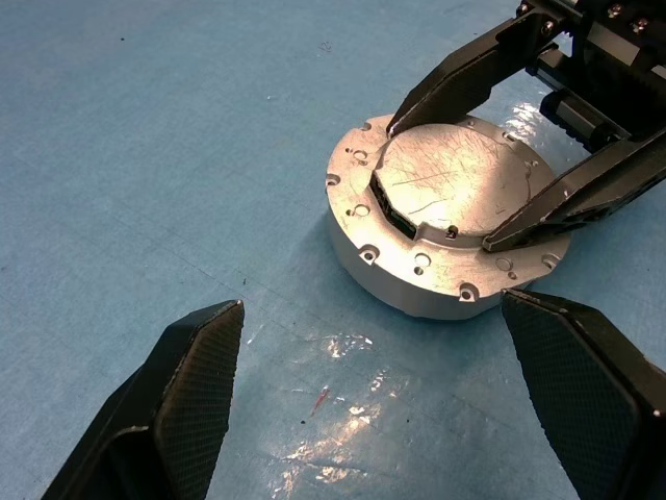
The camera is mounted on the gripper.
### Estimate the distance between the camera and point (112, 29). Report lengths in cm.
The range from the camera to point (112, 29) is 27.6 centimeters.

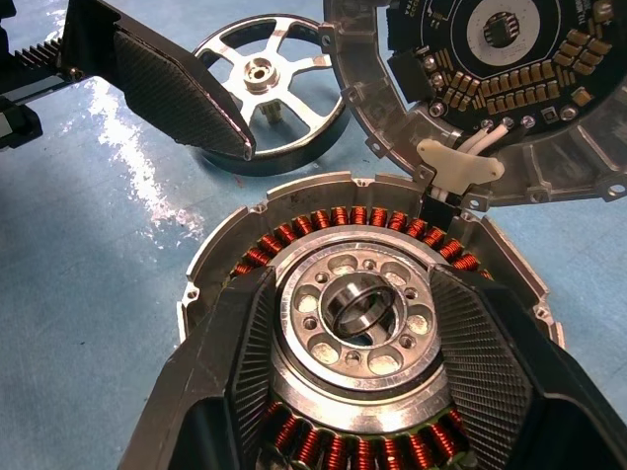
### Estimate the distance between the camera and the motor housing at (357, 312). Report lengths in cm.
The range from the camera to the motor housing at (357, 312) is 10.7 centimeters.

